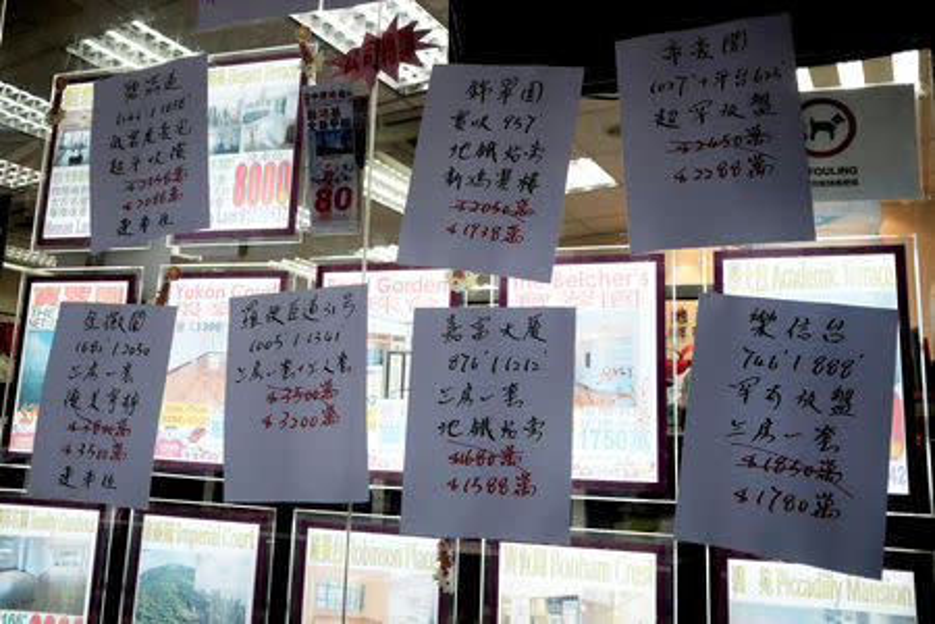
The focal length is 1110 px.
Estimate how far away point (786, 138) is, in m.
1.244
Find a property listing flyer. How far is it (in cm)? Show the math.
Location: (229, 152)
Endpoints: (48, 186), (298, 132)
Size in the image = √((298 − 48)² + (186 − 132)²) = 256 px
Real size ≈ 34.7 cm
Depth = focal length × real size ÷ size in the image = 1110 × 34.7 ÷ 256 = 150.5 cm
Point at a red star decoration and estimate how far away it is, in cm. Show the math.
Location: (383, 53)
Endpoints: (335, 73), (429, 32)
Size in the image = √((429 − 335)² + (73 − 32)²) = 103 px
Real size ≈ 13.4 cm
Depth = focal length × real size ÷ size in the image = 1110 × 13.4 ÷ 103 = 144.4 cm
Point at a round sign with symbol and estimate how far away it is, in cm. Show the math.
Location: (827, 127)
Endpoints: (823, 98), (830, 157)
Size in the image = √((830 − 823)² + (157 − 98)²) = 59 px
Real size ≈ 6.8 cm
Depth = focal length × real size ÷ size in the image = 1110 × 6.8 ÷ 59 = 127.9 cm
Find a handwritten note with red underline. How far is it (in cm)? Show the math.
Location: (790, 431)
Endpoints: (786, 302), (792, 560)
Size in the image = √((792 − 786)² + (560 − 302)²) = 258 px
Real size ≈ 28.0 cm
Depth = focal length × real size ÷ size in the image = 1110 × 28.0 ÷ 258 = 120.5 cm
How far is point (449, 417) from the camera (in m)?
1.307
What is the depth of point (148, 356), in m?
1.467
